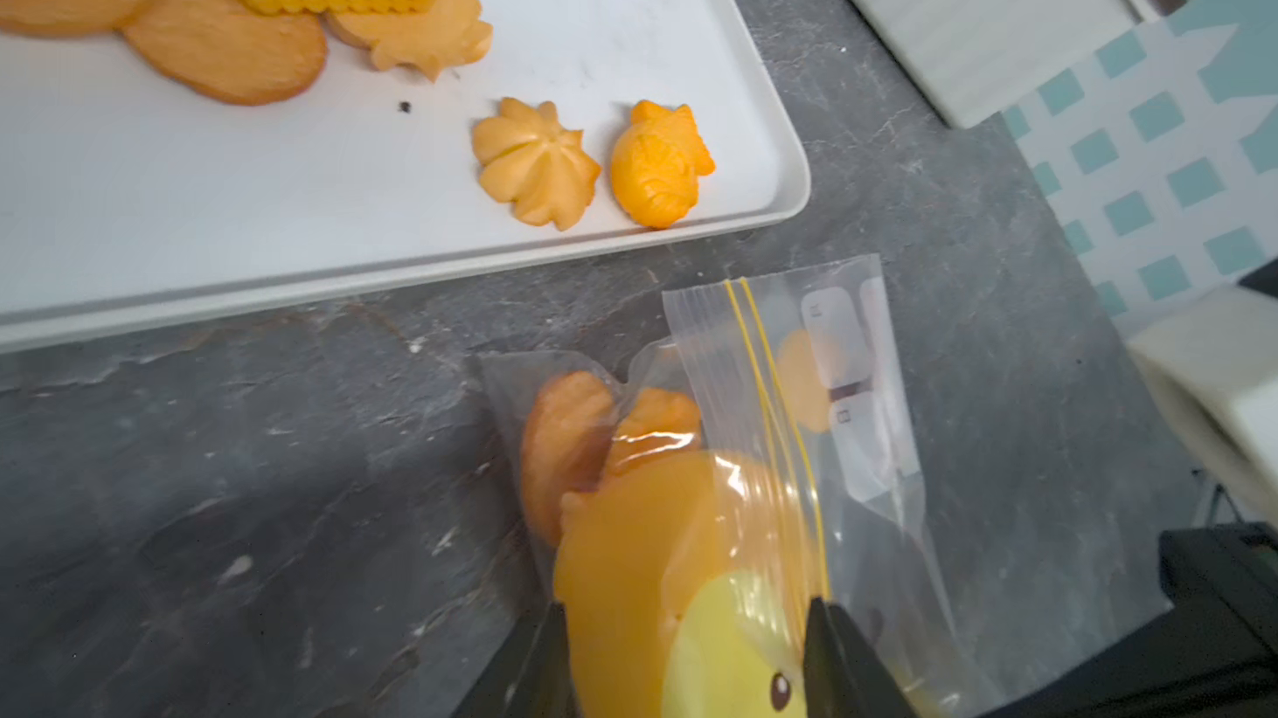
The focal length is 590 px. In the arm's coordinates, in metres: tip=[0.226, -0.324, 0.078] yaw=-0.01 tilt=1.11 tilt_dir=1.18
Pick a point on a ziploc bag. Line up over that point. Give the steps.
Ziploc bag: pixel (691, 521)
Where the gripper would land: (516, 646)
Error right in the picture ≈ 0.022 m
Error up in the picture ≈ 0.023 m
Picture right, in the arm's axes = (cos(yaw), sin(yaw)) = (cos(-0.01), sin(-0.01)) = (1.000, -0.010)
Picture up, in the arm's axes = (-sin(yaw), cos(yaw)) = (0.010, 1.000)
Move = error right × picture right + error up × picture up = 0.022 × (1.000, -0.010) + 0.023 × (0.010, 1.000) = (0.022, 0.023) m
Goal = tip + move = (0.226, -0.324) + (0.022, 0.023) = (0.248, -0.301) m
Length of the move = √(0.022² + 0.023²) = 0.032 m
Already lined up (within 0.02 m)? 0.032 ≥ 0.02, so no
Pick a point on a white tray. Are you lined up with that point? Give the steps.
White tray: pixel (56, 200)
Where the gripper would land: (516, 646)
Error right in the picture ≈ -0.111 m
Error up in the picture ≈ 0.074 m
Picture right, in the arm's axes = (cos(yaw), sin(yaw)) = (cos(-0.01), sin(-0.01)) = (1.000, -0.010)
Picture up, in the arm's axes = (-sin(yaw), cos(yaw)) = (0.010, 1.000)
Move = error right × picture right + error up × picture up = -0.111 × (1.000, -0.010) + 0.074 × (0.010, 1.000) = (-0.110, 0.075) m
Goal = tip + move = (0.226, -0.324) + (-0.110, 0.075) = (0.116, -0.249) m
Length of the move = √((-0.110)² + 0.075²) = 0.133 m
Lined up (within 0.02 m)? 0.133 ≥ 0.02, so no
